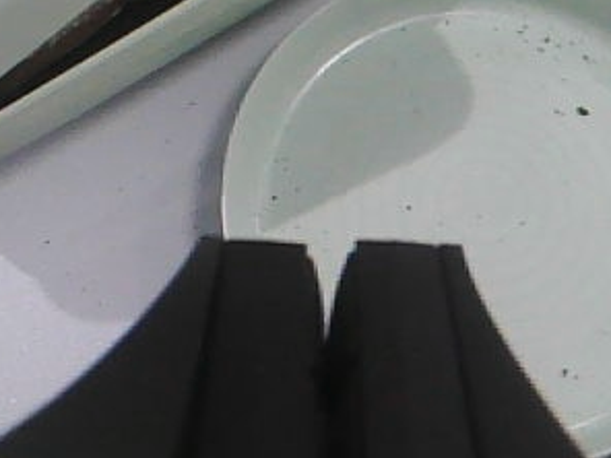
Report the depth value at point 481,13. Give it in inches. about 15.3 in
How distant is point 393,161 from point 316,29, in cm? about 5.7 cm
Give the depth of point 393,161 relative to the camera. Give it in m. about 0.373 m
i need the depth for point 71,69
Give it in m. about 0.330 m
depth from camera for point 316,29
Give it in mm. about 376 mm
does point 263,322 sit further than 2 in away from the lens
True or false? true
